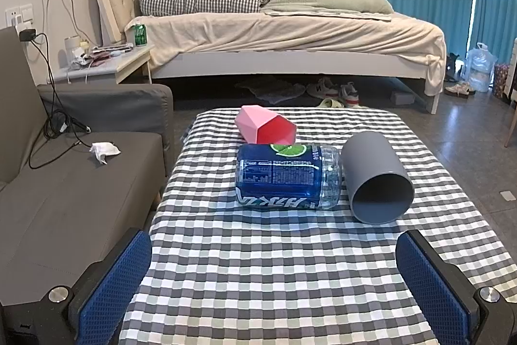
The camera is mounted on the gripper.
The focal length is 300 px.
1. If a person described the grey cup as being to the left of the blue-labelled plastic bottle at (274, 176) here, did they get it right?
no
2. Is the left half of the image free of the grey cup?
yes
